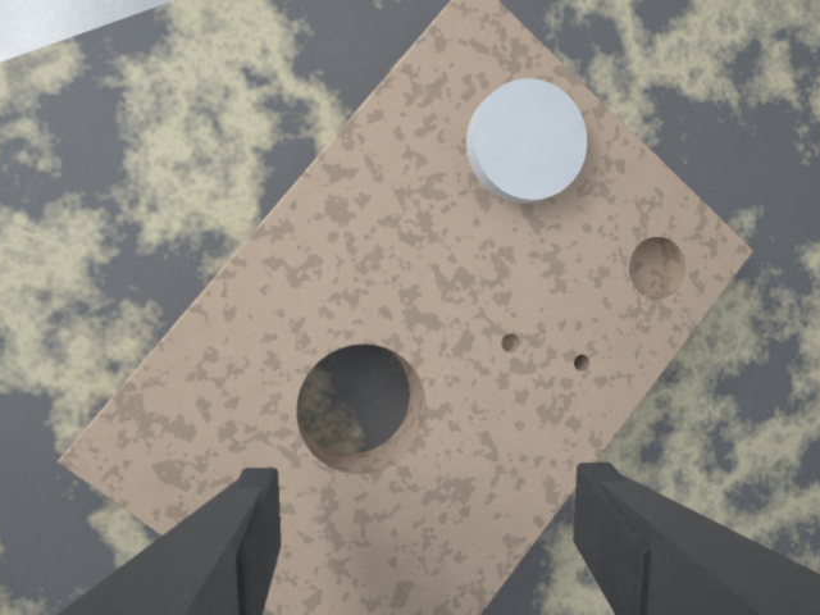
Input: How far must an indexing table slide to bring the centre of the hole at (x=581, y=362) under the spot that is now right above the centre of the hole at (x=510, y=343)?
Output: About 2.1 cm
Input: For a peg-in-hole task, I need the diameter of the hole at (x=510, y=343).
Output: About 0.5 cm
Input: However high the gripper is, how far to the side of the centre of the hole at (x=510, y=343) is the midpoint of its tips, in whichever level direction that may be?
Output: About 4.3 cm
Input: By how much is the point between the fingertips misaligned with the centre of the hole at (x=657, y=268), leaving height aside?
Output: About 8.8 cm
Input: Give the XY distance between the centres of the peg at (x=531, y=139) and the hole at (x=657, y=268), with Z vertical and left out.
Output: About 5.0 cm
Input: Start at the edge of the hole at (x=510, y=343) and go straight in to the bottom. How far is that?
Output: About 0.3 cm
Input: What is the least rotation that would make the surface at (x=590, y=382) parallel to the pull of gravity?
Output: About 90 deg
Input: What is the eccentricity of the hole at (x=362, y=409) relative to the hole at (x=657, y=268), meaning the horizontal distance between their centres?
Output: About 8.9 cm
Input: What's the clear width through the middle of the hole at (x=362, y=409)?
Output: About 3.3 cm
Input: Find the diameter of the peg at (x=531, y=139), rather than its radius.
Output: About 3.0 cm
